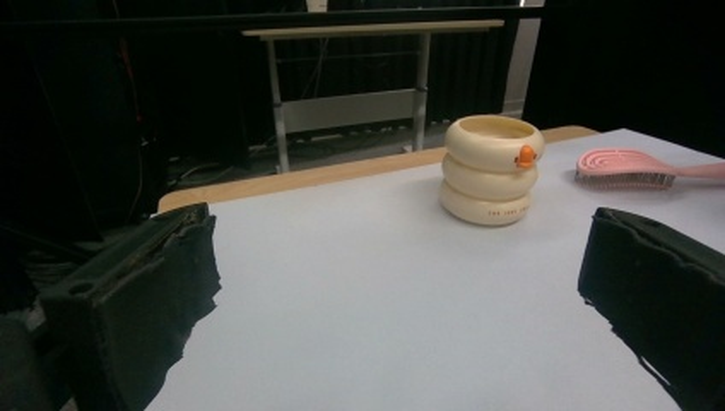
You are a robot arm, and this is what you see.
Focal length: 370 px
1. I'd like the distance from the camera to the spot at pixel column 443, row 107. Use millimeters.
2516 millimeters.
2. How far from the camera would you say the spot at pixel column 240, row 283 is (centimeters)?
32.9 centimeters.
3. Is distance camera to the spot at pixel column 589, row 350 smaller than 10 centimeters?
No.
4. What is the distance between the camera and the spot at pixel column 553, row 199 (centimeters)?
46.2 centimeters.
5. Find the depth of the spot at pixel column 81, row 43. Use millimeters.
1194 millimeters.
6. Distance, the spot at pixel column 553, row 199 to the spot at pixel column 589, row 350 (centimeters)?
23.7 centimeters.
